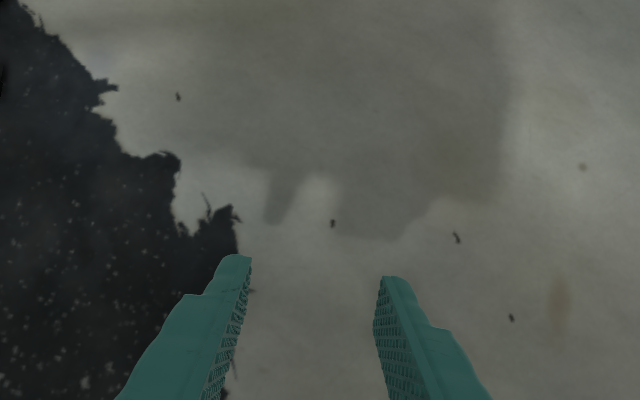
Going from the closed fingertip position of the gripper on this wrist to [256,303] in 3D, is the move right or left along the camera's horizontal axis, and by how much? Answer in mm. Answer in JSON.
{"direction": "left", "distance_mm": 30}

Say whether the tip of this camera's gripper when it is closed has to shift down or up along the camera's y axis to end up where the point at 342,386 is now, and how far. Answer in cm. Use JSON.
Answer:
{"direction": "down", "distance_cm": 5.6}

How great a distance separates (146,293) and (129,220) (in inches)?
1.55

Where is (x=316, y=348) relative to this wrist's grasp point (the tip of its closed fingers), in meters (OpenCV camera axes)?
(0.001, 0.038, 0.058)

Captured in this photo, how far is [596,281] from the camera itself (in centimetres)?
28.7

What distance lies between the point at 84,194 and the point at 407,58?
0.199 meters

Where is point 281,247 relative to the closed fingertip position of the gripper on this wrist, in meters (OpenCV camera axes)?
(-0.018, -0.012, 0.069)

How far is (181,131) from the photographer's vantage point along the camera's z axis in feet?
0.935

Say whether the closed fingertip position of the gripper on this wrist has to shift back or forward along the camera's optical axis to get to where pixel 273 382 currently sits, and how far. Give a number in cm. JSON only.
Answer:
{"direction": "forward", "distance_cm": 5.2}

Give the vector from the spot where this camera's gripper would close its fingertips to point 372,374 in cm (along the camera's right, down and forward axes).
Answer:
(2.9, 5.1, 5.7)

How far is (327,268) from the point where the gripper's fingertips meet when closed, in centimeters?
6.9

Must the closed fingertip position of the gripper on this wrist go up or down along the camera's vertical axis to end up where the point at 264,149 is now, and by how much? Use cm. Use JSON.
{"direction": "up", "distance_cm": 6.5}

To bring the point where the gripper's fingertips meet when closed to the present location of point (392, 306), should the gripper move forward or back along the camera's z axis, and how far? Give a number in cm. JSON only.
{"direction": "back", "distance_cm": 3.0}

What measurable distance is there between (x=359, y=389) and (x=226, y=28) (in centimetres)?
21.5

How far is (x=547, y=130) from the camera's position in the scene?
1.011ft

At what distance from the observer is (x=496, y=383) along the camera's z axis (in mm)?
267

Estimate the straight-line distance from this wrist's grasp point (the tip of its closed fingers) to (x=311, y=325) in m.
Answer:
0.066

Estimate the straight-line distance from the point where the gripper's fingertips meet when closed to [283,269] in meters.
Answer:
0.068

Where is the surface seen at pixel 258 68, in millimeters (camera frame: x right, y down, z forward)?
(-36, -76, 299)

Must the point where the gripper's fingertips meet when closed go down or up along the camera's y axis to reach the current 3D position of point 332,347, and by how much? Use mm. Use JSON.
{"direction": "down", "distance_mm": 38}
